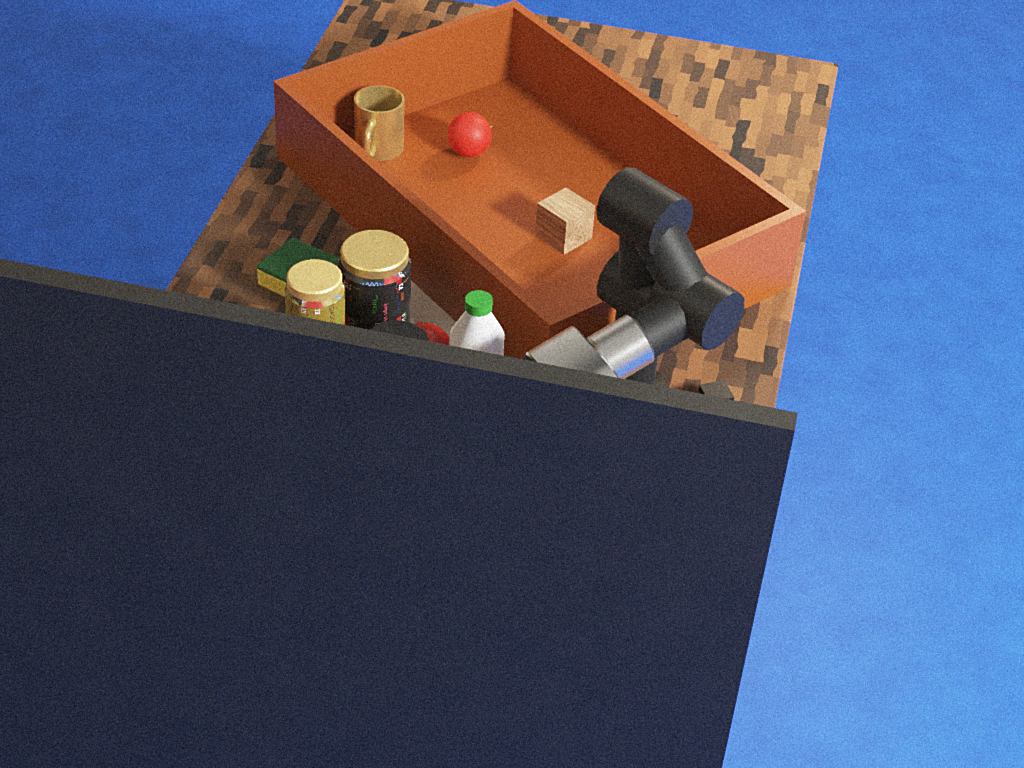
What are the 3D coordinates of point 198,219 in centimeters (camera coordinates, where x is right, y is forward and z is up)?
(-59.0, 335.4, 30.9)

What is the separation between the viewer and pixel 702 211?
2.350 meters

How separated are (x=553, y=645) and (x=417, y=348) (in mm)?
319

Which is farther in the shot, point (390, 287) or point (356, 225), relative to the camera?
point (356, 225)

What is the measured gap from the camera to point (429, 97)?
8.310 ft

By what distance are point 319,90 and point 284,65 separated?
1415mm

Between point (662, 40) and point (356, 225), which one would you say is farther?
point (662, 40)

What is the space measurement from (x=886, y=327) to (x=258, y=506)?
77.26 inches

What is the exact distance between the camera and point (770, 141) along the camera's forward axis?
252.6 centimetres

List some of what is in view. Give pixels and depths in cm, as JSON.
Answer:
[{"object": "mug", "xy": [379, 121], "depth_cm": 239.4}, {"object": "block", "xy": [564, 220], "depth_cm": 226.9}]

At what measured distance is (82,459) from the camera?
58.80 inches

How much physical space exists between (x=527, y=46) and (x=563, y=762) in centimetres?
124.2

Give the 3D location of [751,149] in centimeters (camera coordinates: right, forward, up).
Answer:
(33.7, 250.9, 33.0)

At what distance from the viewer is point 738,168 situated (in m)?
2.262

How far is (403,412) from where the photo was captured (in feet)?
4.498

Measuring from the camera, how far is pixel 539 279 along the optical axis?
226.1cm

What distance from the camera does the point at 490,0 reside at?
4.013 meters

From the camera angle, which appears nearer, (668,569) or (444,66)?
(668,569)
